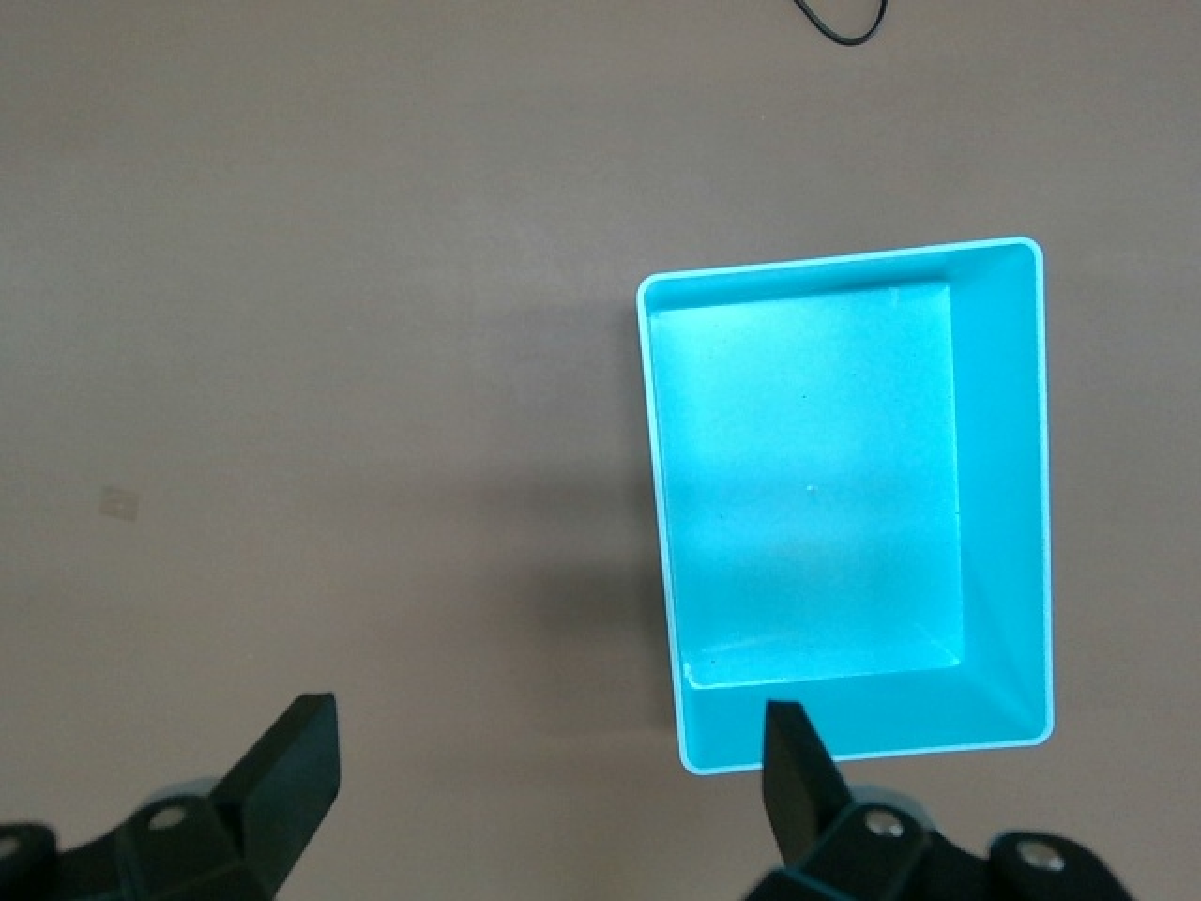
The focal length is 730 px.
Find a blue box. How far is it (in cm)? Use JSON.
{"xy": [849, 404], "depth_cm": 54.1}
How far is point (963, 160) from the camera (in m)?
0.52
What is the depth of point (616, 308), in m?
0.54
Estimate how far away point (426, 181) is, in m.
0.53
